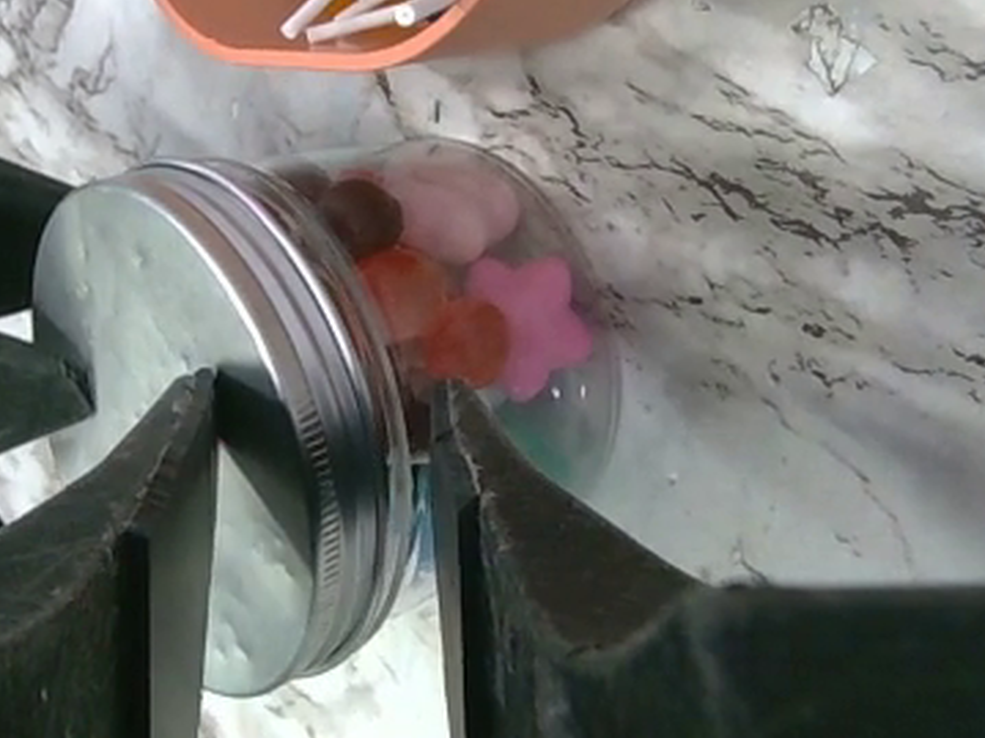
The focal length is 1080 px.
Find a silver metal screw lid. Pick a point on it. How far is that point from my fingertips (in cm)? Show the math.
Where the fingertips would meet: at (339, 407), depth ≈ 14.9 cm
Silver metal screw lid: at (316, 423), depth ≈ 13.8 cm
Forward = object depth - fingertip depth = 13.8 - 14.9 = -1.1 cm
Right of the fingertips ≈ -0.2 cm
Down from the fingertips ≈ 0.1 cm
Total distance = √(forward² + right² + down²) = √((-1.1)² + (-0.2)² + 0.1²) = 1.1 cm
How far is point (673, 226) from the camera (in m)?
0.168
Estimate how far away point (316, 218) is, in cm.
15.5
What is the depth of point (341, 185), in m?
0.168
